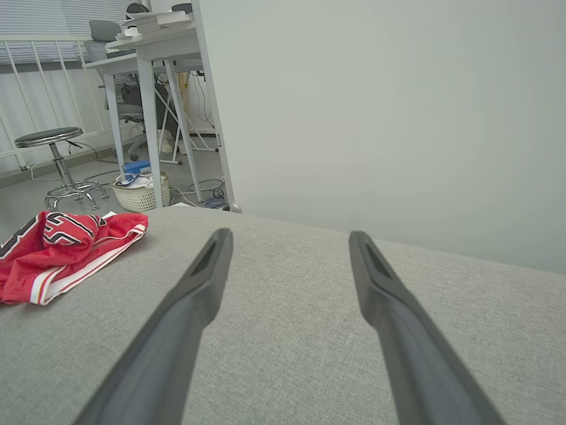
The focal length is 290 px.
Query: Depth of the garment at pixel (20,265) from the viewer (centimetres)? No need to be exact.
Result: About 35 cm from the camera.
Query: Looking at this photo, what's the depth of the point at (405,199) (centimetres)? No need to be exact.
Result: 61 cm or so.
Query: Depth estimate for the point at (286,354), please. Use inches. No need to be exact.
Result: About 10 in from the camera.
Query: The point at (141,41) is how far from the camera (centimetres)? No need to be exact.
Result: It's roughly 96 cm from the lens.
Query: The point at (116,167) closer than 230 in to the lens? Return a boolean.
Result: true
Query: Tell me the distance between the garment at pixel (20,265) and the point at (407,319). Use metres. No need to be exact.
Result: Somewhere around 0.45 m.
